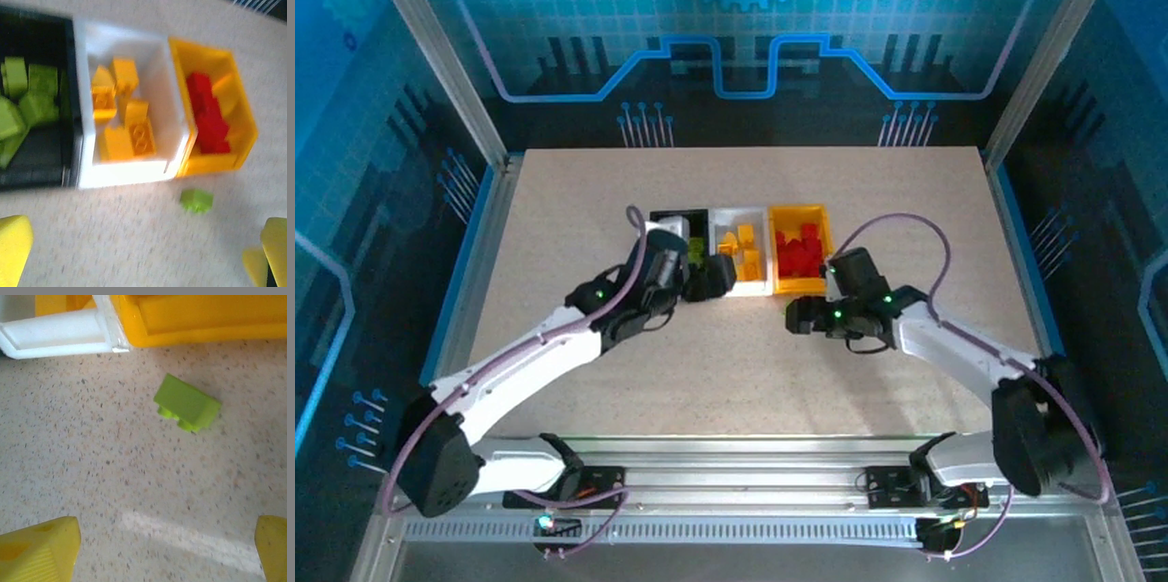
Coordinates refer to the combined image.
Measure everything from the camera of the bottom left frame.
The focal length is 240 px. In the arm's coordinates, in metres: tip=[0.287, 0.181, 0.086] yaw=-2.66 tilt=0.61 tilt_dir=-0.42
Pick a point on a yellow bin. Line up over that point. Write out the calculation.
Yellow bin: at (222, 328)
Going straight down, the gripper lands at: (210, 491)
Error right in the picture ≈ 0.017 m
Error up in the picture ≈ 0.093 m
Picture right, in the arm's axes = (cos(yaw), sin(yaw)) = (cos(-2.66), sin(-2.66)) = (-0.886, -0.463)
Picture up, in the arm's axes = (-sin(yaw), cos(yaw)) = (0.463, -0.886)
Move = error right * picture right + error up * picture up = 0.017 * (-0.886, -0.463) + 0.093 * (0.463, -0.886) = (0.028, -0.090) m
Target = tip + move = (0.287, 0.181) + (0.028, -0.090) = (0.315, 0.091) m
Distance to move = sqrt(0.028^2 + (-0.090)^2) = 0.094 m
Already lined up (within 0.02 m)? 0.094 >= 0.02, so no
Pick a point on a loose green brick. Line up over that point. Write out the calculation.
Loose green brick: at (187, 405)
Going straight down, the gripper lands at: (210, 491)
Error right in the picture ≈ -0.004 m
Error up in the picture ≈ 0.055 m
Picture right, in the arm's axes = (cos(yaw), sin(yaw)) = (cos(-2.66), sin(-2.66)) = (-0.886, -0.463)
Picture up, in the arm's axes = (-sin(yaw), cos(yaw)) = (0.463, -0.886)
Move = error right * picture right + error up * picture up = -0.004 * (-0.886, -0.463) + 0.055 * (0.463, -0.886) = (0.029, -0.047) m
Target = tip + move = (0.287, 0.181) + (0.029, -0.047) = (0.316, 0.134) m
Distance to move = sqrt(0.029^2 + (-0.047)^2) = 0.055 m
Already lined up (within 0.02 m)? 0.055 >= 0.02, so no
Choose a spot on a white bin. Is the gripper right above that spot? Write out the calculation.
White bin: at (55, 334)
Going straight down, the gripper lands at: (210, 491)
Error right in the picture ≈ -0.097 m
Error up in the picture ≈ 0.110 m
Picture right, in the arm's axes = (cos(yaw), sin(yaw)) = (cos(-2.66), sin(-2.66)) = (-0.886, -0.463)
Picture up, in the arm's axes = (-sin(yaw), cos(yaw)) = (0.463, -0.886)
Move = error right * picture right + error up * picture up = -0.097 * (-0.886, -0.463) + 0.110 * (0.463, -0.886) = (0.137, -0.053) m
Target = tip + move = (0.287, 0.181) + (0.137, -0.053) = (0.424, 0.128) m
Distance to move = sqrt(0.137^2 + (-0.053)^2) = 0.147 m
Lined up (within 0.02 m)? 0.147 >= 0.02, so no
